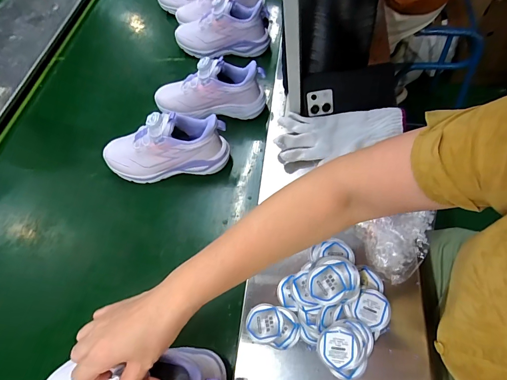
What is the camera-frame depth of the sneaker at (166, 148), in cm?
54.4
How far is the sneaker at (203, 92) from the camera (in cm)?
60.9
